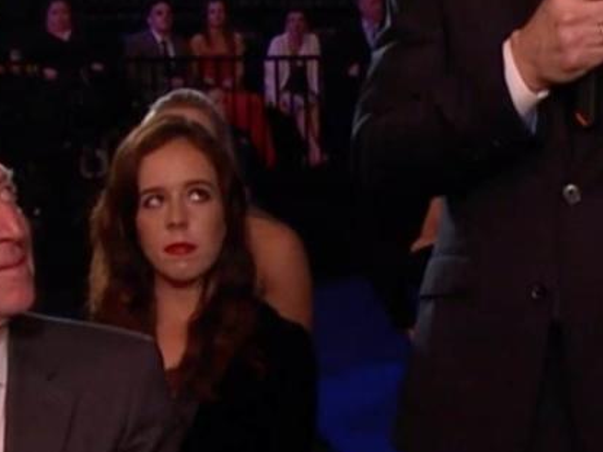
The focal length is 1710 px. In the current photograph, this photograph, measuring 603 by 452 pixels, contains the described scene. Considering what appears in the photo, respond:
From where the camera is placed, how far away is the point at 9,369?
221 cm

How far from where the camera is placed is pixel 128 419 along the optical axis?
2.21 m

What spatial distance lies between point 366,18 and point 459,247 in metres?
9.14

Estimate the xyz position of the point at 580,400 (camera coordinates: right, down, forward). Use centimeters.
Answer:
(28, 17, 169)

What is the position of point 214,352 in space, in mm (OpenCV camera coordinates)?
(-150, 216, 2948)

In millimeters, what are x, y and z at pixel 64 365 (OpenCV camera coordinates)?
(-306, 179, 2218)

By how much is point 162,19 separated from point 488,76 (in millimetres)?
8276

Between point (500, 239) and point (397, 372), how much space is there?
4.95 metres

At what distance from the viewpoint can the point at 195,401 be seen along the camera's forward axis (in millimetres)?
2859

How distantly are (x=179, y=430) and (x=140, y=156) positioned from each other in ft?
3.20

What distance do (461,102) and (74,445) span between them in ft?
2.61

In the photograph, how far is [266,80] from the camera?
982cm

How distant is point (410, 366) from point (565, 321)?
7.9 inches

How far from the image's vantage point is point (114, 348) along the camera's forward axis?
225 centimetres

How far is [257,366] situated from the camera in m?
2.91

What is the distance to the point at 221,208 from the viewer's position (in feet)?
10.4

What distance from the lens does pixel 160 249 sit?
3126 mm

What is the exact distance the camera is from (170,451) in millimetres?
2258
